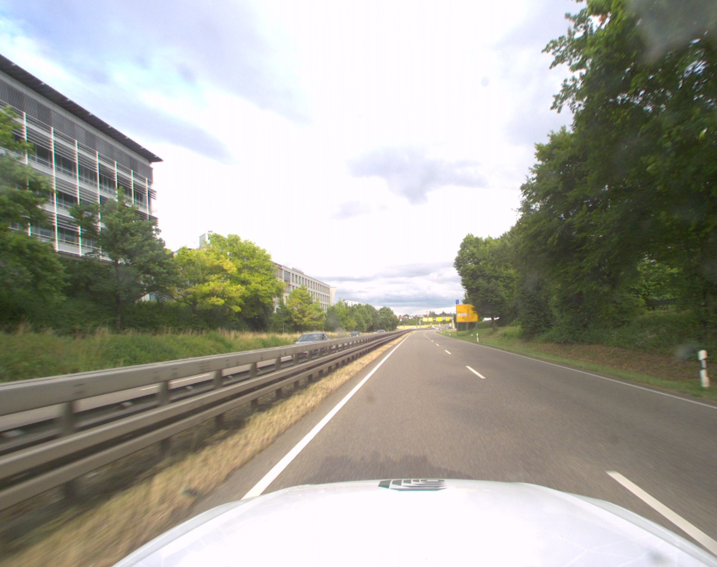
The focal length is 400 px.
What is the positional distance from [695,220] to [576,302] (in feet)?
43.1

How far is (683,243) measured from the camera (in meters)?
15.2

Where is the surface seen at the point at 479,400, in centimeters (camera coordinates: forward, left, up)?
(794, -254, -239)

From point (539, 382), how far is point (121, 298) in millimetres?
32232

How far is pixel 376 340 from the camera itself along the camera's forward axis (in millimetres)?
28505

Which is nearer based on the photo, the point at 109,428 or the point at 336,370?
the point at 109,428

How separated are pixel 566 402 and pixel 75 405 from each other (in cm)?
756

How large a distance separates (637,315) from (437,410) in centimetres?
1999

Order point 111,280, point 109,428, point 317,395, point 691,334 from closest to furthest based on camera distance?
point 109,428 < point 317,395 < point 691,334 < point 111,280

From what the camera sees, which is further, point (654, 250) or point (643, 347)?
point (643, 347)

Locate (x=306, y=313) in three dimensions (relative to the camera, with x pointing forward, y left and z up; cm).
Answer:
(8147, 983, -602)

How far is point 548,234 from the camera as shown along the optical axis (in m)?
22.1

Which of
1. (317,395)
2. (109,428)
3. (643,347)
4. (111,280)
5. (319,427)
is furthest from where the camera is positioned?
(111,280)

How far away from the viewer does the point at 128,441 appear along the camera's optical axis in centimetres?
382

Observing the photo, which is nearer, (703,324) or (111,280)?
(703,324)

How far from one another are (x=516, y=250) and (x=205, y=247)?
3184cm

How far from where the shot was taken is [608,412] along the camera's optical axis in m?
6.39

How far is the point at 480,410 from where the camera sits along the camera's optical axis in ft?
23.1

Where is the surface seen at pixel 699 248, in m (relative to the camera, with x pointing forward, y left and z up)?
(14.73, -13.56, 1.42)

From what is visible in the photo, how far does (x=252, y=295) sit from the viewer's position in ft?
165

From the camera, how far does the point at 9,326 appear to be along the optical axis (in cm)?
2479

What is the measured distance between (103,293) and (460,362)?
3217 cm

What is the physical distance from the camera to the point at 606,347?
65.5ft
